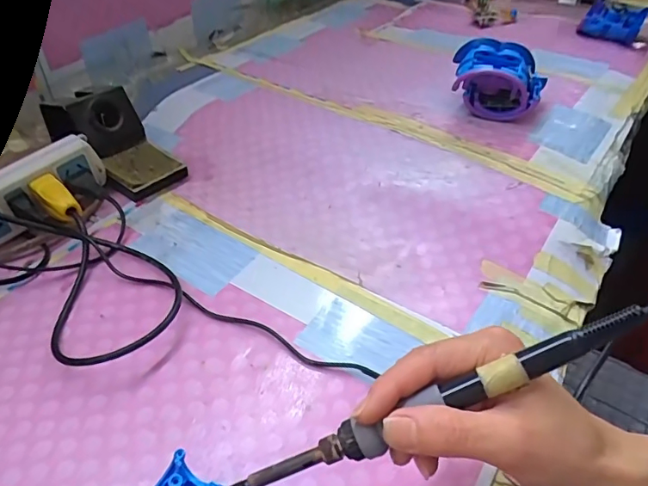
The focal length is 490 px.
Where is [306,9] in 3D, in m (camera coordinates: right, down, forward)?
(-0.032, -0.431, 0.917)

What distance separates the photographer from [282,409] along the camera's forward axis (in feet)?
1.105

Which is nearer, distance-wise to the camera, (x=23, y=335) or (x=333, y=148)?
(x=23, y=335)

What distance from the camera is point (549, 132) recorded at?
567mm

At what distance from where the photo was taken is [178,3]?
0.702 m

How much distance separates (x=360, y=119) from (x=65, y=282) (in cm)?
36.6

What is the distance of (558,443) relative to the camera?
0.217 meters

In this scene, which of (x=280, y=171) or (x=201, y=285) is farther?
(x=280, y=171)

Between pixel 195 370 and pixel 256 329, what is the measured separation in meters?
0.054

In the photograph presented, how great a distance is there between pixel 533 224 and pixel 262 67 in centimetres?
44.5

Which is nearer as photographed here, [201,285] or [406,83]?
[201,285]

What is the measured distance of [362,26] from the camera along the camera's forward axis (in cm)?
84.0

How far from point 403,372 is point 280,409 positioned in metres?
0.133

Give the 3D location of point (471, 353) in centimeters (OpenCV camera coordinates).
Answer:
(7.1, 5.4, 23.9)

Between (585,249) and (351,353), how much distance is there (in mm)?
237

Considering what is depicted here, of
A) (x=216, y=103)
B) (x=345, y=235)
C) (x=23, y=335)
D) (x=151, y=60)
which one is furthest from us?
(x=151, y=60)

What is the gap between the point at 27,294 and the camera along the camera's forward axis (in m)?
0.414

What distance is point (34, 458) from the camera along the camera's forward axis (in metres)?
0.310

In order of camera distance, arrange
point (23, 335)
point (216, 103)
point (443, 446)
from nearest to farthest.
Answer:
point (443, 446) → point (23, 335) → point (216, 103)

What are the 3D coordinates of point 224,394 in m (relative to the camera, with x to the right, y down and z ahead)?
(-0.071, 0.107, 0.345)

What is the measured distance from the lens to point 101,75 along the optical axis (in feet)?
2.095

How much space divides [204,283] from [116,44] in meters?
0.414

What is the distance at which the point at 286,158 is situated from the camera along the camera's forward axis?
54.5 centimetres
